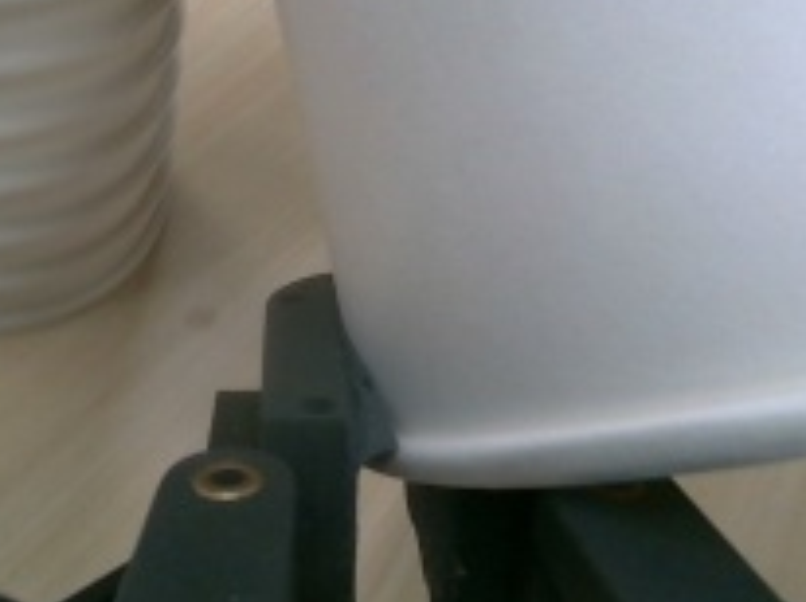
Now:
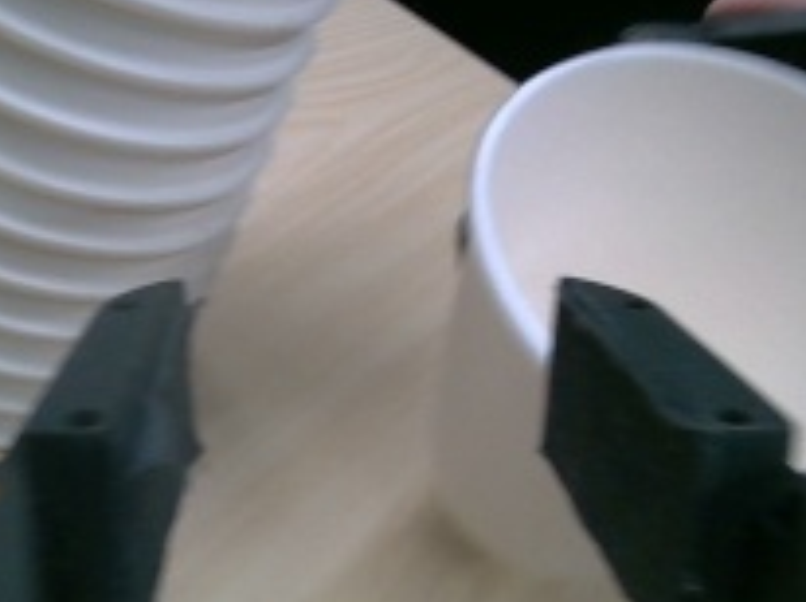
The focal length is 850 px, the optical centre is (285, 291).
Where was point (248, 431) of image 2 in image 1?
[257, 266]
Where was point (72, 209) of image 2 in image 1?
out of view
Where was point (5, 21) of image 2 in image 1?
out of view
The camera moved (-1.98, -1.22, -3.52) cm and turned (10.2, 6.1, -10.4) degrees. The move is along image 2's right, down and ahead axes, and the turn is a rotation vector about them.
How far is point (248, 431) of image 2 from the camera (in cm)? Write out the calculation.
In image 1: (257, 266)
Lens distortion: small
With the camera's turn undone = (257, 266) rotated by (-10.2, -6.1, 10.4) degrees = (156, 405)
Parallax in x = 156 - 248 = -92 px
Pixels from centre = 156 - 285 = -129 px
Depth = (focal length * move right - pixels from centre * move ahead) / parallax = (850 * (-1.98) - (-129) * (-3.52)) / (-92) = (-1683 - 454.08) / (-92) = -2137.08 / (-92) = 23.2 cm
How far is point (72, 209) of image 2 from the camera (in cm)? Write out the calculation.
In image 1: out of view, so can't triangulate
Depth ~ 15.9 cm
